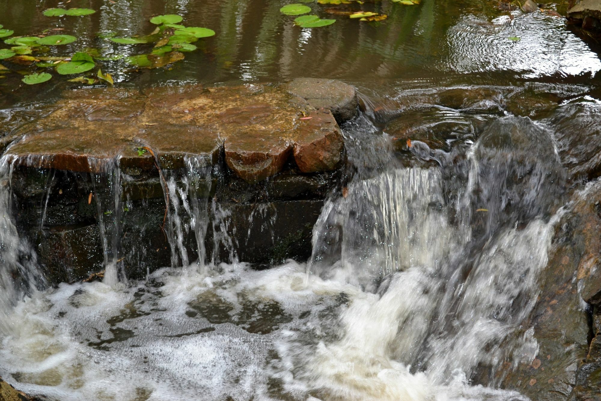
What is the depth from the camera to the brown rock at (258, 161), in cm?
268.8
